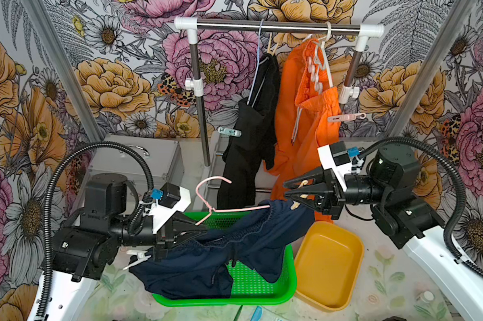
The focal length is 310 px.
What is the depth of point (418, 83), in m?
1.052
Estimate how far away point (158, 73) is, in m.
1.044
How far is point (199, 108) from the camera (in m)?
0.886
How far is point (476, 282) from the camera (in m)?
0.438
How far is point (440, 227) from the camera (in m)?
0.495
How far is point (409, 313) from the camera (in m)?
0.827
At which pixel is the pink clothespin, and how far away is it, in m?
(332, 118), 0.674 m
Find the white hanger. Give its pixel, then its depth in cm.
(326, 62), 70.5 cm
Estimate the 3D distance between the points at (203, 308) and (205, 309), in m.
0.005
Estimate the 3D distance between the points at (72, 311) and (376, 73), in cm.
108.7
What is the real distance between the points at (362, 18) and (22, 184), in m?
1.076
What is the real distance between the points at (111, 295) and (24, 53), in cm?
71.0
